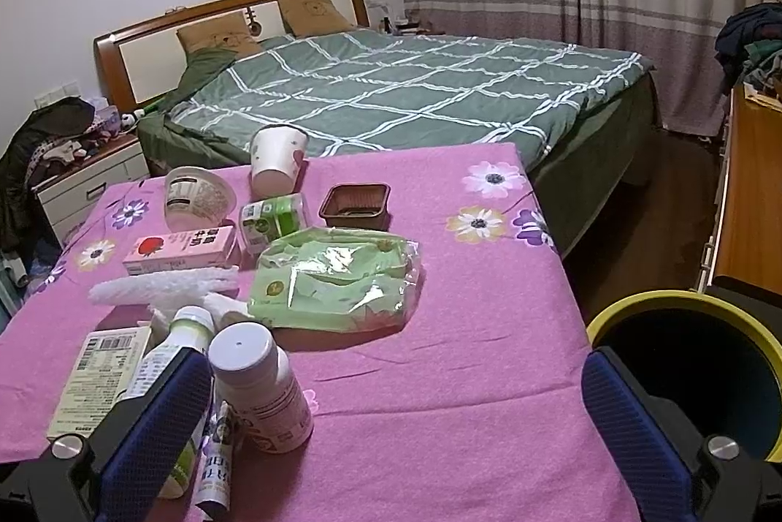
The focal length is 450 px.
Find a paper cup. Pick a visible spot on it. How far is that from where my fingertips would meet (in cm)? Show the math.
Where the fingertips would meet: at (397, 351), depth ≈ 12.9 cm
Paper cup: at (279, 145), depth ≈ 55.4 cm
Forward = object depth − fingertip depth = 55.4 − 12.9 = 42.5 cm
Right of the fingertips ≈ -14.7 cm
Down from the fingertips ≈ -14.1 cm
Total distance = √(forward² + right² + down²) = √(42.5² + (-14.7)² + (-14.1)²) = 47.1 cm
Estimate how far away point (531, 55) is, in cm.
197.6
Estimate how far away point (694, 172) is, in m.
2.121
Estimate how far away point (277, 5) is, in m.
2.571
